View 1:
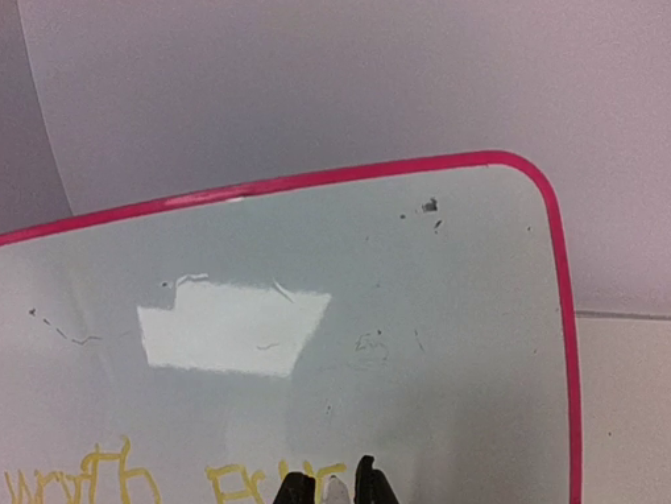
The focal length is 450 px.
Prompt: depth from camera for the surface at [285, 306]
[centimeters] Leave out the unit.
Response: 17

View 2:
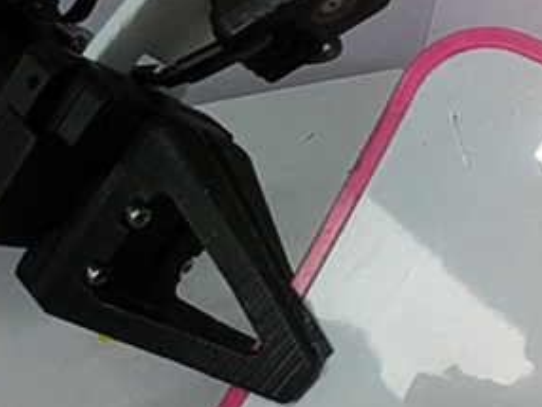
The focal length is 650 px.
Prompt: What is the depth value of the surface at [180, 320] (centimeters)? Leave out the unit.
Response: 18

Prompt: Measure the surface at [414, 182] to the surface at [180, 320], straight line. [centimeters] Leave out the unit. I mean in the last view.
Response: 8

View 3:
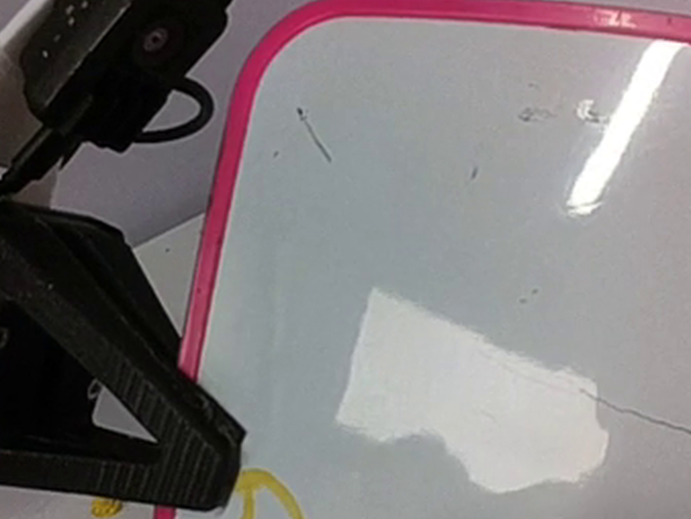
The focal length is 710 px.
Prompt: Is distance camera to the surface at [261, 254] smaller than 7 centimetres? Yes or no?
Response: no

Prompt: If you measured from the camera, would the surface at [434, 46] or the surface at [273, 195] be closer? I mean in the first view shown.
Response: surface at [273, 195]

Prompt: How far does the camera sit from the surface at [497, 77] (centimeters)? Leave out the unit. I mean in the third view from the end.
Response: 44

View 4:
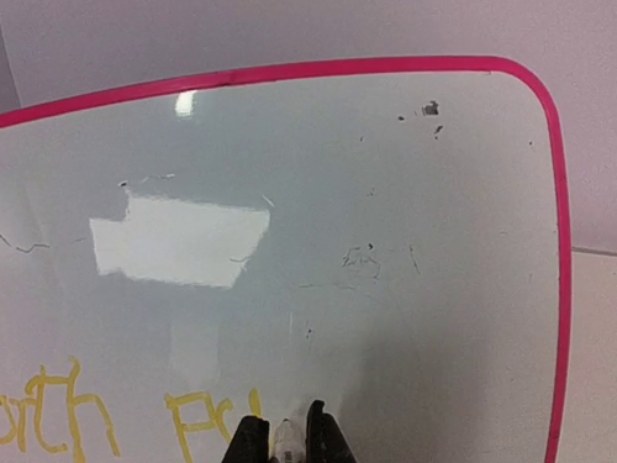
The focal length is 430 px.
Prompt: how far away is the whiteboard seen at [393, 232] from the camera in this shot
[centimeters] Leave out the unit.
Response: 14

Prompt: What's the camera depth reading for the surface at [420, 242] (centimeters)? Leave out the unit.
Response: 14

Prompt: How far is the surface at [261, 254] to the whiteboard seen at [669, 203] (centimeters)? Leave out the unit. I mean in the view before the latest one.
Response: 8

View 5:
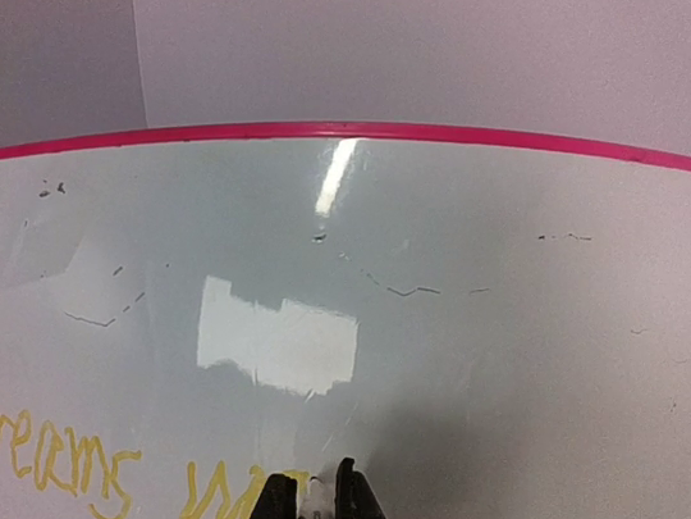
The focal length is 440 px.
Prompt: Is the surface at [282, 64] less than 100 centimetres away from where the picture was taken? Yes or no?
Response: yes

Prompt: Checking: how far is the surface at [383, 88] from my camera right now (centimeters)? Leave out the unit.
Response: 54

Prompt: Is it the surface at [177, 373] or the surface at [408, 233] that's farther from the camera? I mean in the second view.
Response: surface at [177, 373]

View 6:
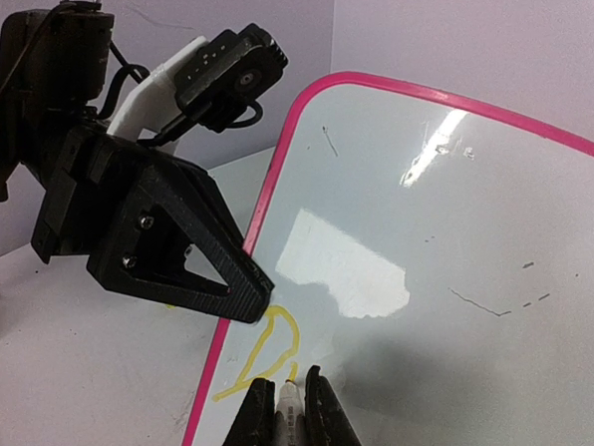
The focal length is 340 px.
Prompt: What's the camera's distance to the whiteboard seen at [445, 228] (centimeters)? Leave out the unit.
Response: 12

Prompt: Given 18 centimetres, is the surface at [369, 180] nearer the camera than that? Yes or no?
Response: yes

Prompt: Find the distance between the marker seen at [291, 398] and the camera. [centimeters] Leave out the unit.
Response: 9

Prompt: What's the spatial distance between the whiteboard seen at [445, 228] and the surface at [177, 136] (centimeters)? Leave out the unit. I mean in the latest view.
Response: 14

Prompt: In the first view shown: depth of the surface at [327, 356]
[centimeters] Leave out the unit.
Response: 17

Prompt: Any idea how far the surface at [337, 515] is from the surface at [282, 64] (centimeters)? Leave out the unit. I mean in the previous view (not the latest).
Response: 62

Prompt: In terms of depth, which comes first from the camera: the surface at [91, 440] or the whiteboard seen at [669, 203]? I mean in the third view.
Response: whiteboard seen at [669, 203]

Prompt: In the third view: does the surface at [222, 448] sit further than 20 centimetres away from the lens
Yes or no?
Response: no

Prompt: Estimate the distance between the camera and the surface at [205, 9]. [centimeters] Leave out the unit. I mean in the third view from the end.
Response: 49

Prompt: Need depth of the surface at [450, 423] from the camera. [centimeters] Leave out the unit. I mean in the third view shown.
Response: 13

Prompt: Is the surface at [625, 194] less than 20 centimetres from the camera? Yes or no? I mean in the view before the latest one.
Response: yes

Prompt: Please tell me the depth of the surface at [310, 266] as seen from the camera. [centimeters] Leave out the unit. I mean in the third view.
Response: 15

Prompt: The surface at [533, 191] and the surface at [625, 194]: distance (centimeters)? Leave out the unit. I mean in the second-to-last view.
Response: 4

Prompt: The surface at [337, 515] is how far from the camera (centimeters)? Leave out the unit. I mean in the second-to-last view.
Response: 8

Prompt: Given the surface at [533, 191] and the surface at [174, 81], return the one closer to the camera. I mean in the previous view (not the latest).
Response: surface at [533, 191]

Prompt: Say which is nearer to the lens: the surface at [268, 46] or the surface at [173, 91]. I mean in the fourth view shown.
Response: surface at [173, 91]

